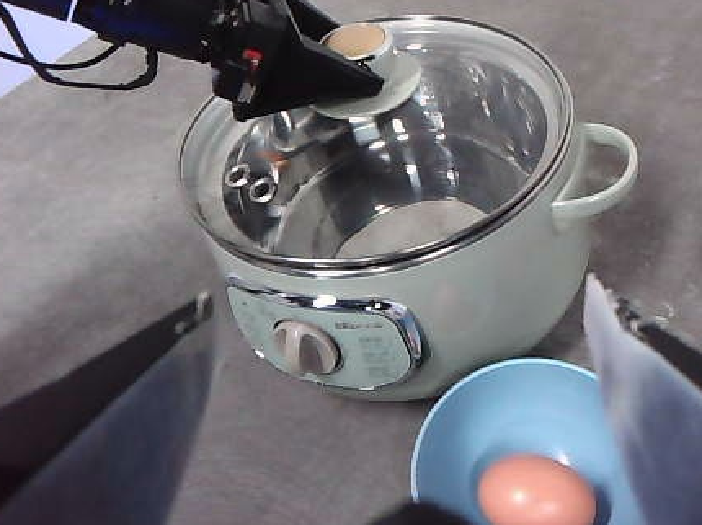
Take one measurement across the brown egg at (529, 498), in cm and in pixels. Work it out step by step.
True size ≈ 5.7 cm
Endpoints: (479, 486), (595, 515)
Size in the image = √((595 - 479)² + (515 - 486)²) = 120 px
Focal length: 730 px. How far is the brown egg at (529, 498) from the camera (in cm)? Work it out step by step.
Distance from the camera = focal length × true size / size in the image = 730 × 5.7 / 120 = 34.7 cm
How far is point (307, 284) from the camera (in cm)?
37.1
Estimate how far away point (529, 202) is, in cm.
37.6
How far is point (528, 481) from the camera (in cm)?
36.5
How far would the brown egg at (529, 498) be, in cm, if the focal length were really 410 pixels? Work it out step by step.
Distance from the camera = focal length × true size / size in the image = 410 × 5.7 / 120 = 19.5 cm
